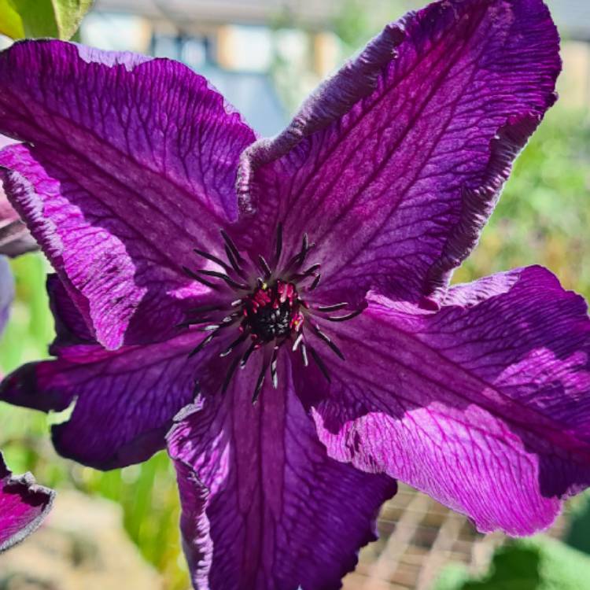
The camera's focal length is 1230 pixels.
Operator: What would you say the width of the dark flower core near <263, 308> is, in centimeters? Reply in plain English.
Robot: To grasp the dark flower core near <263, 308>, the gripper must open about 2.8 cm.
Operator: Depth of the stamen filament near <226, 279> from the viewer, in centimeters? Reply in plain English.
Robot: The camera is separated from the stamen filament near <226, 279> by 18.6 cm.
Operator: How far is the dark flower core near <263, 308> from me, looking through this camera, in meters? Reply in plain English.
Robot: Seen from the camera, the dark flower core near <263, 308> lies at a depth of 0.187 m.
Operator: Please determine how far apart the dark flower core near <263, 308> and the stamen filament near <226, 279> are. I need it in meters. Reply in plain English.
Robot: The distance separating the dark flower core near <263, 308> and the stamen filament near <226, 279> is roughly 0.007 m.
